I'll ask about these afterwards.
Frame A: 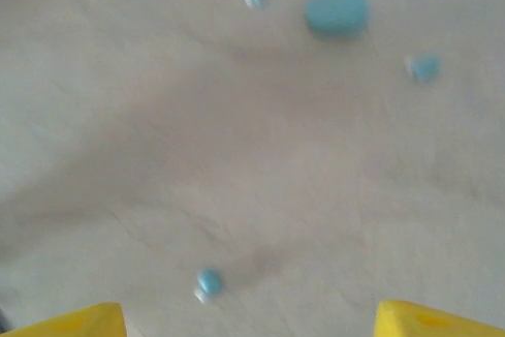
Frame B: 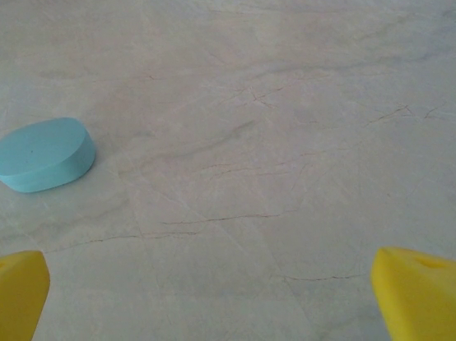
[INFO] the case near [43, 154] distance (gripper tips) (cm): 14.2
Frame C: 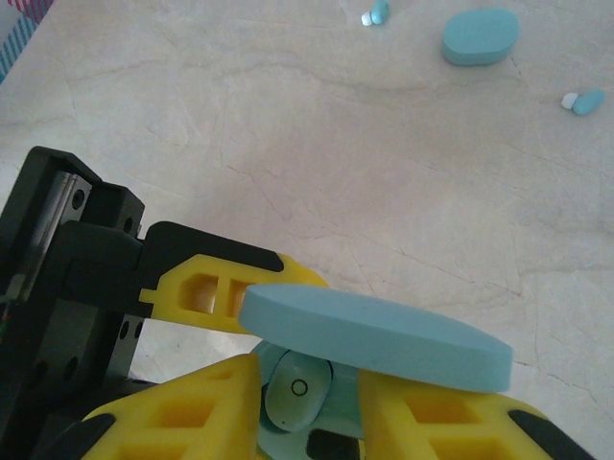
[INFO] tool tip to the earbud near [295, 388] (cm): 0.7
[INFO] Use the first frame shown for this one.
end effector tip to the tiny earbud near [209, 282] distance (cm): 27.1
